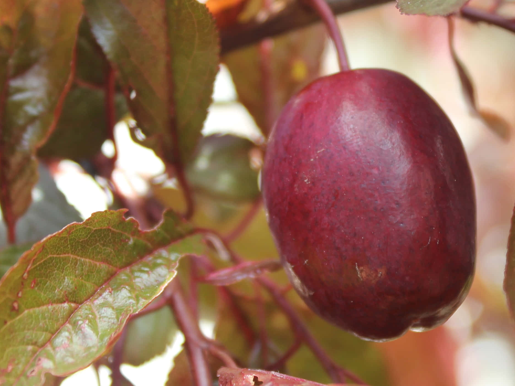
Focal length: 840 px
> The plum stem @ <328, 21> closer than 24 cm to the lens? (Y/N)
Y.
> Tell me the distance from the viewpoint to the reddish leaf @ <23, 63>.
14.4 cm.
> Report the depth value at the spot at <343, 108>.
12.8 cm.
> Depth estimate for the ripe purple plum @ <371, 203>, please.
12.2 cm.
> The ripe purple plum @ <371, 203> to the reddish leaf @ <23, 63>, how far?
6.5 cm.
